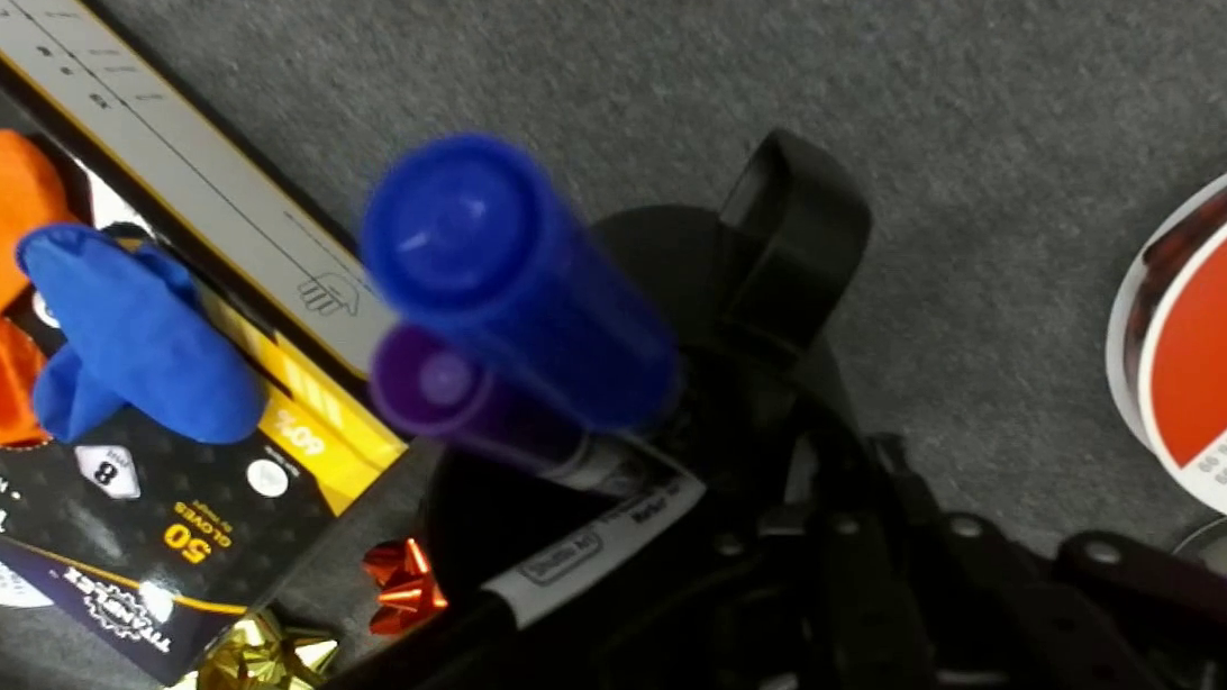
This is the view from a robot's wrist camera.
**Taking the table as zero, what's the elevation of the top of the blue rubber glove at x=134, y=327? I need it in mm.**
75 mm

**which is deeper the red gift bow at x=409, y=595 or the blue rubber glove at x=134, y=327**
The red gift bow

